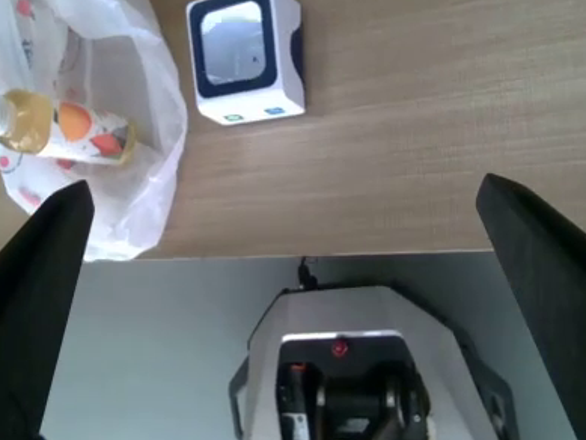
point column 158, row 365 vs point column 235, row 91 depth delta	94.7 cm
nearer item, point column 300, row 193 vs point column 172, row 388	Point column 300, row 193
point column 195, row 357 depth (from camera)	133.5 cm
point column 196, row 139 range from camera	51.5 cm
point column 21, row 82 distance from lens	50.7 cm
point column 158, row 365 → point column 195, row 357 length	13.0 cm
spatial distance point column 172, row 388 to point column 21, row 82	106.1 cm
